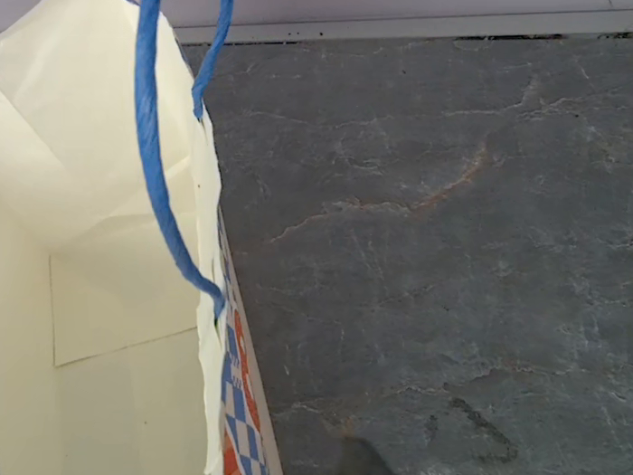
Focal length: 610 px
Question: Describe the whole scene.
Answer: An open, cream-lined paper bag with a twisted blue handle fills the left side of the view, and its inside looks empty. Part of its outside shows a blue and white check with red shapes. The rest of the view is mostly a dark grey stone-look surface, with a pale edge along the top.

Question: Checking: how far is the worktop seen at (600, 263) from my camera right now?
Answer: I'd say 46.8 cm.

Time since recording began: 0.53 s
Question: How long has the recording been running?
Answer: The recording has been running for 0.53 s.

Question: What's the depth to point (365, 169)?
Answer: 50.4 cm.

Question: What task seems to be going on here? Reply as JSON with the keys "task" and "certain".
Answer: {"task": "handling an open paper bag, perhaps to put something in it or take something out", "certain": false}

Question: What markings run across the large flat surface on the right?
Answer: It has thin, irregular veins like those in stone, some pale and some rusty brown.

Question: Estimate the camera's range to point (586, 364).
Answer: About 44.6 cm.

